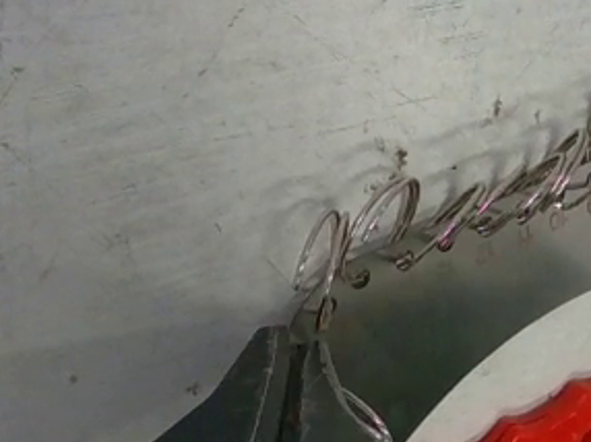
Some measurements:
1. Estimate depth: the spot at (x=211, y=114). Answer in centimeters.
Estimated at 13.7 centimeters.
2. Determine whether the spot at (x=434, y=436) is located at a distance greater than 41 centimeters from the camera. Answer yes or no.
No.
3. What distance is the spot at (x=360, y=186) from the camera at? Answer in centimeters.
15.5 centimeters.
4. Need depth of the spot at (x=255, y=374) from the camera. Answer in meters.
Its depth is about 0.117 meters.
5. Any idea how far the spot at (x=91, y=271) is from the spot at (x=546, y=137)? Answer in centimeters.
About 9.8 centimeters apart.
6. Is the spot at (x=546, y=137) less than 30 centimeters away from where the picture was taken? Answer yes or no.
Yes.
